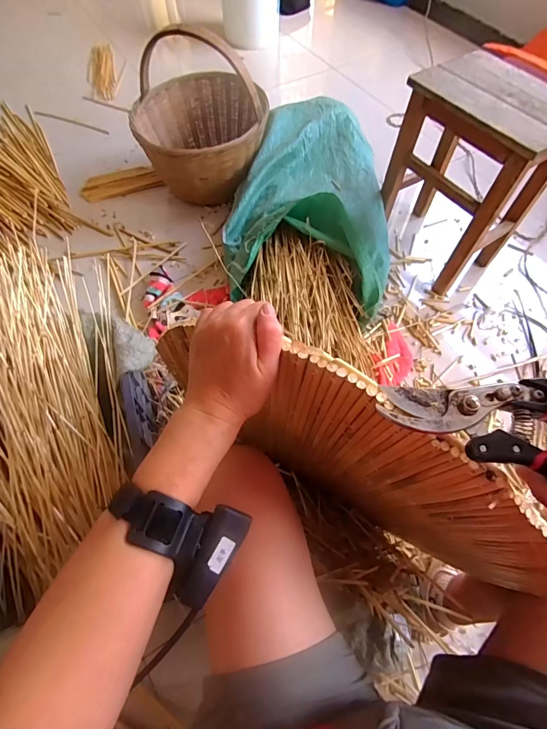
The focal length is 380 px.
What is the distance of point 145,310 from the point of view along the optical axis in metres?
1.080

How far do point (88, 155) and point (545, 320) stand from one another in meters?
1.674

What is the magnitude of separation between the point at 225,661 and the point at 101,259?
110.9 cm

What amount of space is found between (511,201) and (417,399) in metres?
1.026

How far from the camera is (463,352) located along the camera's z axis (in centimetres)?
103.8

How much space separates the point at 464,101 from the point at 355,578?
3.170 ft

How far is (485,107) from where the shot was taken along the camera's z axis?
792 millimetres

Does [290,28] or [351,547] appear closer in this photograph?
[351,547]

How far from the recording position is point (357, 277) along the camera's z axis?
97.5 centimetres

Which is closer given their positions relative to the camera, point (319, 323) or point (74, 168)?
point (319, 323)

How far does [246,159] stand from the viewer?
1160 mm

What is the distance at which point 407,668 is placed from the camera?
69.6 cm

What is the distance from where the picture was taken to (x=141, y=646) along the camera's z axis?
24.6cm

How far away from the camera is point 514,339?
1058 mm

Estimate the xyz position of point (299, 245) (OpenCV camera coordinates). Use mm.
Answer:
(68, -315, 1007)

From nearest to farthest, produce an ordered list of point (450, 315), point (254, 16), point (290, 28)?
point (450, 315), point (254, 16), point (290, 28)

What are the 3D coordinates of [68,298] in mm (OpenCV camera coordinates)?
(-390, -126, 720)

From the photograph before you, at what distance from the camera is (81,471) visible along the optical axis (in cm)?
66.7

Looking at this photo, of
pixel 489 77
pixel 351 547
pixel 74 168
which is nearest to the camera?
pixel 351 547

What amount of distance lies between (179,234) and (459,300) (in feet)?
2.947

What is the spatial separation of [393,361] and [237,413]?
2.503 ft

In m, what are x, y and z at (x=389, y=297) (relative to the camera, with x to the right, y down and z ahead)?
(0.343, -0.199, 1.125)

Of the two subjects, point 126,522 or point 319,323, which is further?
point 319,323
